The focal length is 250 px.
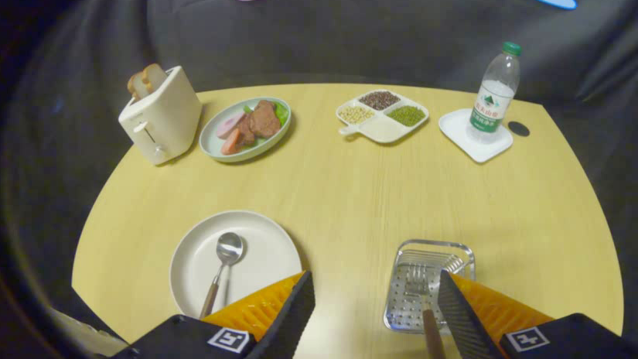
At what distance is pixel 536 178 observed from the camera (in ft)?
1.089

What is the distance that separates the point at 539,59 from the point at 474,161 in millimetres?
438

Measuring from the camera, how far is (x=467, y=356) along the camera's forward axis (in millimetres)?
66

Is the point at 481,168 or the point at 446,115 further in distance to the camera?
the point at 446,115

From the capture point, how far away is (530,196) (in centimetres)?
31.3

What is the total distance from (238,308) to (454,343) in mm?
272

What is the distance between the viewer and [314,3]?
51.8 cm

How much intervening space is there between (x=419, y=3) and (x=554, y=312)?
30.28 inches

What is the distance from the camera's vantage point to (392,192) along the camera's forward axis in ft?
1.246

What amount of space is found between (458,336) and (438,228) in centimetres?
26.2

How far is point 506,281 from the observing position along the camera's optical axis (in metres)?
0.243

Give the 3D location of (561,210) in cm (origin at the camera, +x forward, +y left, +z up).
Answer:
(27.8, -40.1, -6.0)

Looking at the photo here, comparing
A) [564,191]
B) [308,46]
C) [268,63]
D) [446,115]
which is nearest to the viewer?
[564,191]

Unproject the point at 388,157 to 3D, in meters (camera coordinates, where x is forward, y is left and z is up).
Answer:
(0.431, -0.121, 0.045)

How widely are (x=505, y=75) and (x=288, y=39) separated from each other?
1.922 feet

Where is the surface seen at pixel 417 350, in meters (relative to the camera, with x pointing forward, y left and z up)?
(0.221, -0.100, -0.237)

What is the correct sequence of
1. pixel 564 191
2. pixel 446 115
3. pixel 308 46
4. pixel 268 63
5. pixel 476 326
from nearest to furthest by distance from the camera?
pixel 476 326, pixel 564 191, pixel 446 115, pixel 308 46, pixel 268 63

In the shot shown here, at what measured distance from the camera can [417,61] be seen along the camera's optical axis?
1.885 ft

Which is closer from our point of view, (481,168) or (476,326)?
(476,326)

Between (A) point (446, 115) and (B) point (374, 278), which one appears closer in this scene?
(B) point (374, 278)

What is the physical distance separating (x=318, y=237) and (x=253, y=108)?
16.21 inches

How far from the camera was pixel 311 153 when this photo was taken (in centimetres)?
47.2

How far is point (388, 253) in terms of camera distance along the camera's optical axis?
314mm
